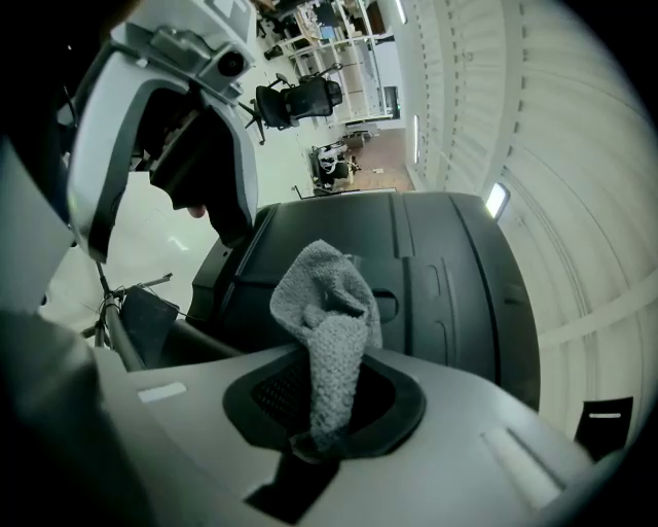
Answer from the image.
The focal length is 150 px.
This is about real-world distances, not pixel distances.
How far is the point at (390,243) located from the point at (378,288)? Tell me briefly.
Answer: About 15.0 cm, straight-line.
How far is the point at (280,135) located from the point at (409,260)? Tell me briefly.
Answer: About 302.5 cm, straight-line.
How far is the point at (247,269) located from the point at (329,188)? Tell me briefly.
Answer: About 392.1 cm, straight-line.
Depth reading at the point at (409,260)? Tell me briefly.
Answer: Somewhere near 13.7 cm.
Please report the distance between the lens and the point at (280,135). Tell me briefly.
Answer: Maybe 209.1 cm.
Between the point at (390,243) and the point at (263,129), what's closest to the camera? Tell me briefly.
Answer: It's the point at (390,243).
